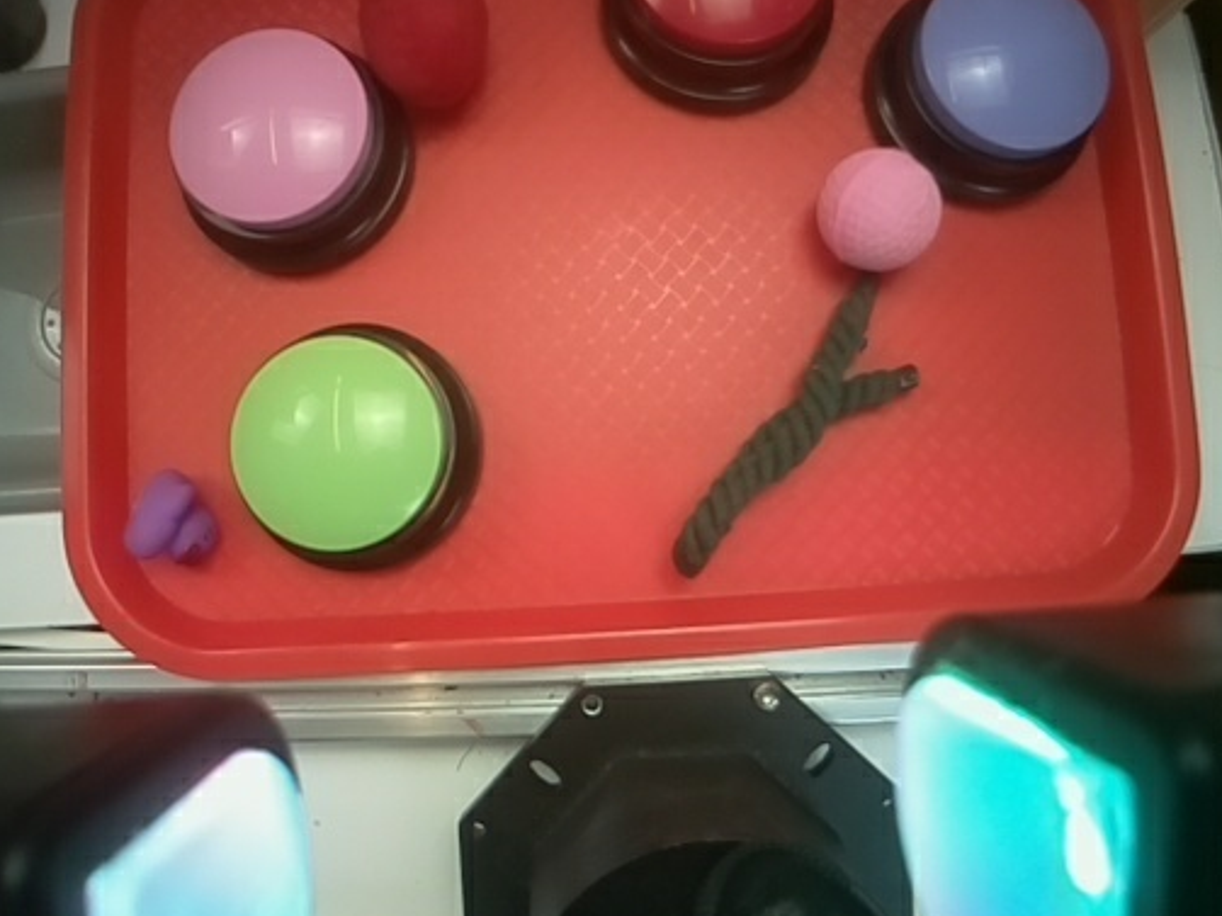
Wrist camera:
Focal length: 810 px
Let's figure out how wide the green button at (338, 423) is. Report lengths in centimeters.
Approximately 7.1 cm
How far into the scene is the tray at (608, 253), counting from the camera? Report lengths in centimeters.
Approximately 29.6 cm
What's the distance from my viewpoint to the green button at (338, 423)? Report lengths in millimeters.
Approximately 258 mm
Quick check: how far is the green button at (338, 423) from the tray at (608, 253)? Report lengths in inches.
Approximately 4.5 in
